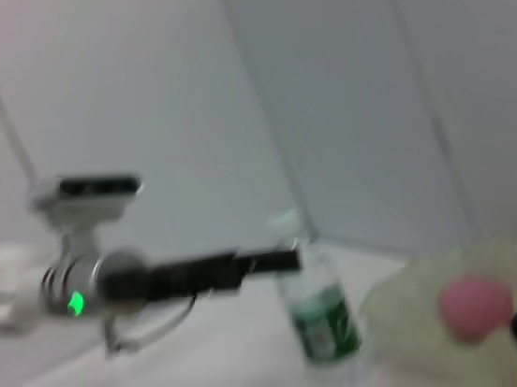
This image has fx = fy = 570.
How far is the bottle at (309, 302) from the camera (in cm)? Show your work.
True span: about 5.6 cm
Edges: (287, 311), (342, 290)
Apparent span = sqrt((342 - 287)^2 + (311 - 290)^2) = 59 px
Distance = focal length * true span / apparent span = 570 * 5.6 / 59 = 54.1 cm
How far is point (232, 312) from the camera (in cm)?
82.0
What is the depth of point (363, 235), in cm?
88.3
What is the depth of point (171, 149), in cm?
93.7
